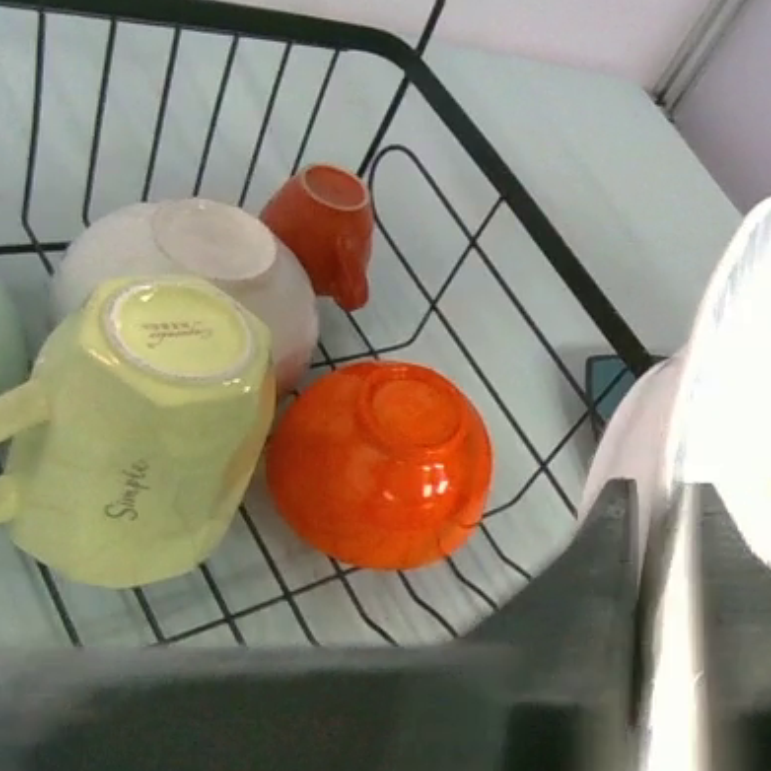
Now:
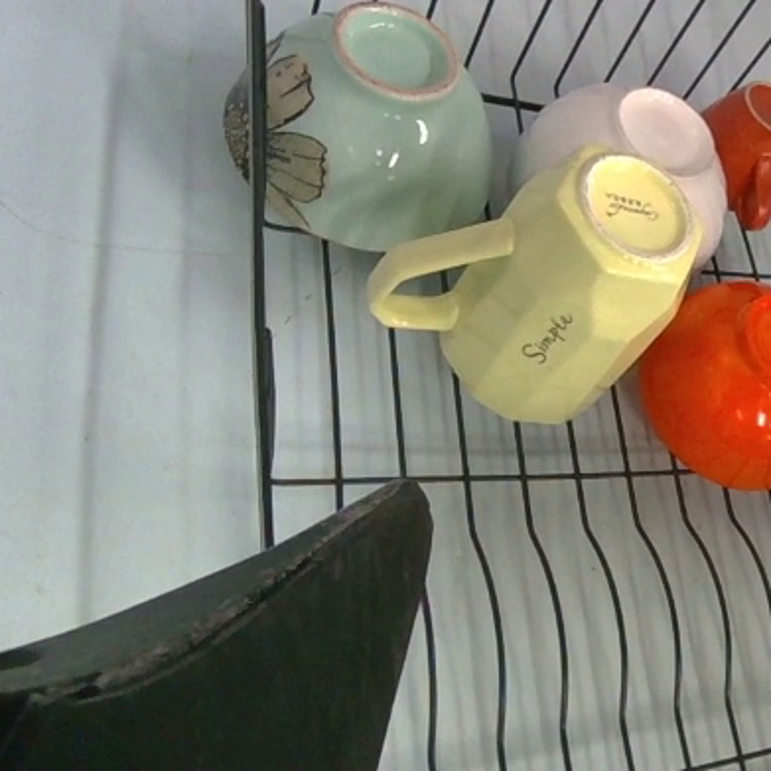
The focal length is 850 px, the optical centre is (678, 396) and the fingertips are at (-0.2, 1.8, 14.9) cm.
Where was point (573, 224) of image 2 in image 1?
[109, 367]
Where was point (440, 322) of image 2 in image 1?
out of view
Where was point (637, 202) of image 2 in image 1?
[183, 324]
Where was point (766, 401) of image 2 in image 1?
[409, 474]
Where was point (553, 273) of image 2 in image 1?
[105, 423]
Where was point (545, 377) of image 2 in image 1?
[145, 532]
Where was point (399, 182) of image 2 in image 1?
out of view
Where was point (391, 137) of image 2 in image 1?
out of view
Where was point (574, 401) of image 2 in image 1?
[194, 543]
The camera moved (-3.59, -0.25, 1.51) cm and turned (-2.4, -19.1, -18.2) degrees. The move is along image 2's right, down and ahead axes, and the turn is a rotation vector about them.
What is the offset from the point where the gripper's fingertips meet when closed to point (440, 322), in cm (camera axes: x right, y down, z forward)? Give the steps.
Same point in image 1: out of view, so can't triangulate
Depth by eye ≈ 35.5 cm
Right of the camera = (x - centre x) · depth / focal length = (440 - 678) · 35.5 / 850 = -9.9 cm
Down from the camera = (y - centre y) · depth / focal length = (322 - 396) · 35.5 / 850 = -3.1 cm
Offset = (right, down, depth) - fingertips = (-9.9, -3.1, 35.5) - (-0.2, 1.8, 14.9) = (-9.7, -4.9, 20.6) cm
Between the fingers? no
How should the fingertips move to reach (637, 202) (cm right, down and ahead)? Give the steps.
Same point in image 1: (183, 324)
Lens distortion: small
With the camera's turn undone = (183, 324) rotated by (2.4, 19.1, 18.2) degrees = (550, 205)
Shift in x = 550 - 637 = -87 px
Pixels from centre = 550 - 678 = -128 px
Depth = (focal length · move right - pixels from centre · move ahead) / shift = (850 · (-3.59) - (-128) · 1.51) / (-87) = (-3051.5 - (-193.28)) / (-87) = -2858.22 / (-87) = 32.9 cm
Right of the camera = (x - centre x) · depth / focal length = (637 - 678) · 32.9 / 850 = -1.6 cm
Down from the camera = (y - centre y) · depth / focal length = (202 - 396) · 32.9 / 850 = -7.5 cm
Offset = (right, down, depth) - fingertips = (-1.6, -7.5, 32.9) - (-0.2, 1.8, 14.9) = (-1.4, -9.3, 18.0) cm
Between the fingers? no
